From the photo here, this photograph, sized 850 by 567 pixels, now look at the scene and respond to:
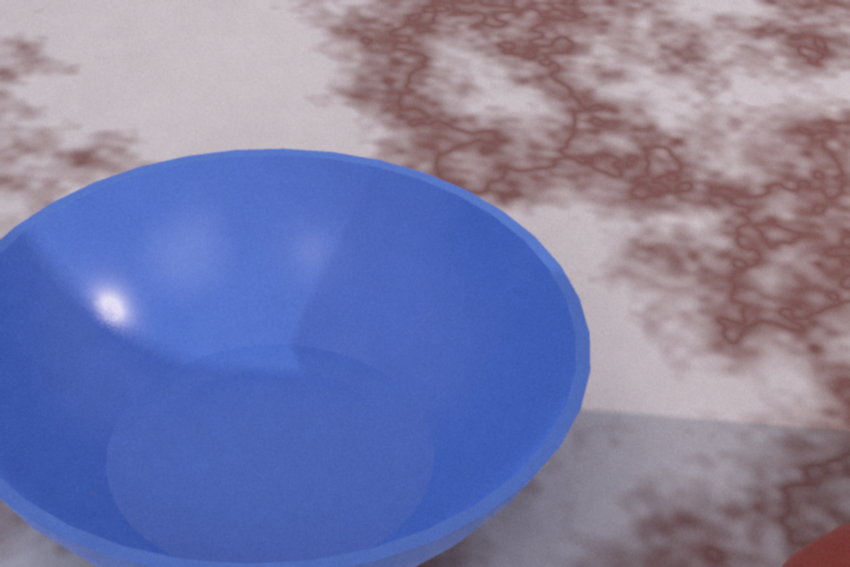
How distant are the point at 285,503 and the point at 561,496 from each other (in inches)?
2.40

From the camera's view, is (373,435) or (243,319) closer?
(373,435)

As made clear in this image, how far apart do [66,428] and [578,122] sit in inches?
7.59

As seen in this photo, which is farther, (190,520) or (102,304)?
(102,304)

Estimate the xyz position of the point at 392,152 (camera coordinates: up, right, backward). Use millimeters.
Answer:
(37, -9, -454)

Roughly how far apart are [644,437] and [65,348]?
134mm

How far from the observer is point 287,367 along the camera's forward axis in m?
0.374

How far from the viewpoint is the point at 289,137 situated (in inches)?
18.05

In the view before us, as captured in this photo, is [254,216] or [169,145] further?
[169,145]

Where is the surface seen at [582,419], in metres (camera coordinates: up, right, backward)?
(-0.032, 0.037, -0.370)

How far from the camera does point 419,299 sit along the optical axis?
1.230 feet

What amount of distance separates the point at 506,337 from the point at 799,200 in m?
0.127

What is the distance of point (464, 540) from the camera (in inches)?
13.34

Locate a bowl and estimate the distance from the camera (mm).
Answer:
[278, 363], 375 mm

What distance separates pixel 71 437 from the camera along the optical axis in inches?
13.58

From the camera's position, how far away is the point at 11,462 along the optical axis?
1.047 feet

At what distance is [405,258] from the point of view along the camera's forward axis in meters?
0.378

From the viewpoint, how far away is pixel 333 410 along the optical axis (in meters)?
0.363
